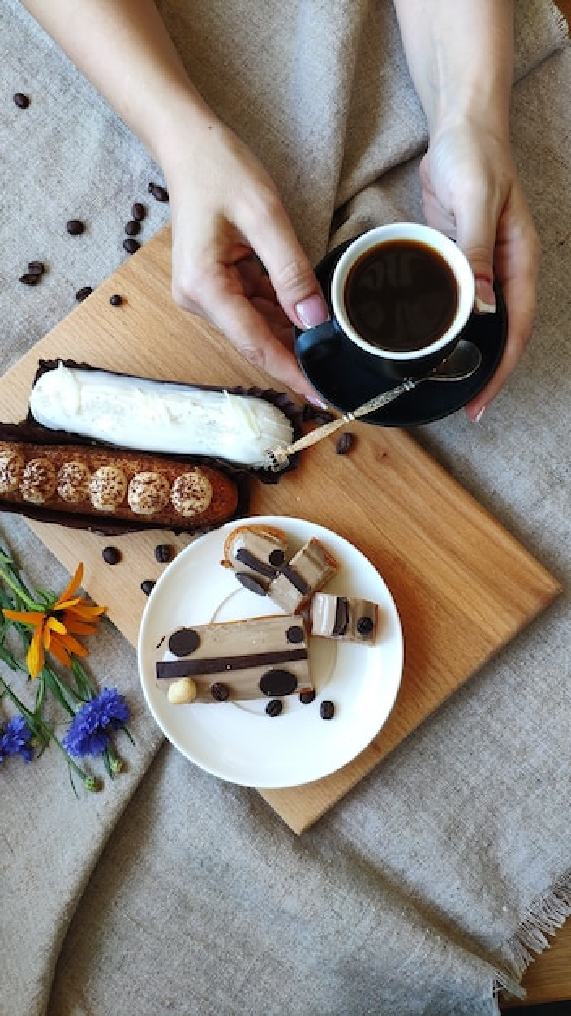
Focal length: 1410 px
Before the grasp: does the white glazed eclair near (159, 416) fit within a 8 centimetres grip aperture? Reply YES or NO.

YES

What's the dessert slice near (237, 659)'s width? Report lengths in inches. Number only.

1.6

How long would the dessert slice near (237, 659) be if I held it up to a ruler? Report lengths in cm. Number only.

8.1

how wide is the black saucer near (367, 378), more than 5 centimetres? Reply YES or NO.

YES

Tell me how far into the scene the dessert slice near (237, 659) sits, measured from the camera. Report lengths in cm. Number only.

75.3

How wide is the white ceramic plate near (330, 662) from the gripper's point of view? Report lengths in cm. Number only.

14.3

